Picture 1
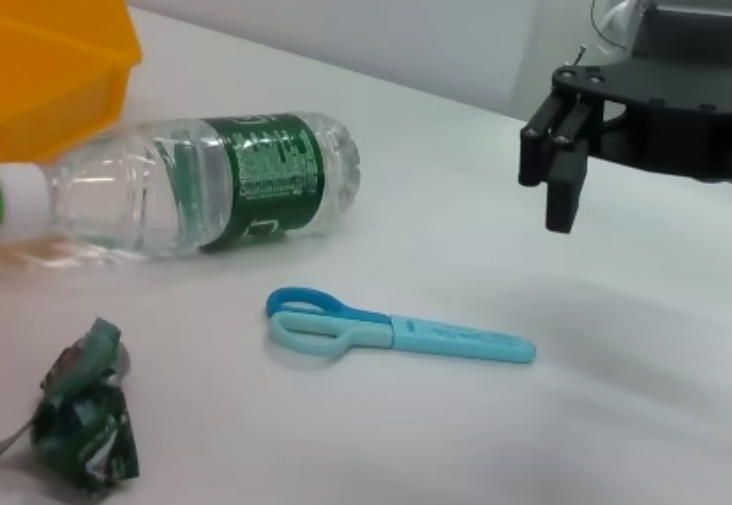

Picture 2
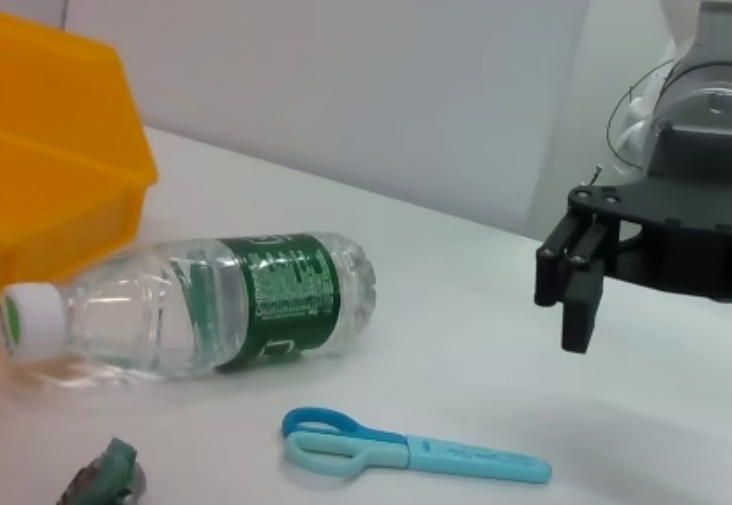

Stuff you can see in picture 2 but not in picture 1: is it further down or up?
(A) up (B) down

A

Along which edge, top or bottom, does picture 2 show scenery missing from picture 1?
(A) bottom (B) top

B

